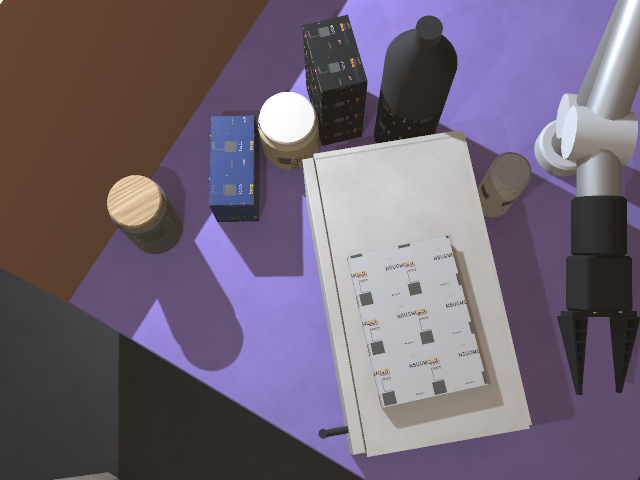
Tell me the distance from the camera to the jar seen at <144, 214>. [cm] Answer: roughly 99.1 cm
What's the z-distance of the bottle seen at <415, 82> from the camera in cm? Answer: roughly 91.8 cm
Looking at this photo, what's the depth of the box seen at <335, 79> in cm? Answer: roughly 98.7 cm
Going by depth from the camera, is the spot at <107, 182> the nearer one relative to the spot at <527, 247>? Answer: no
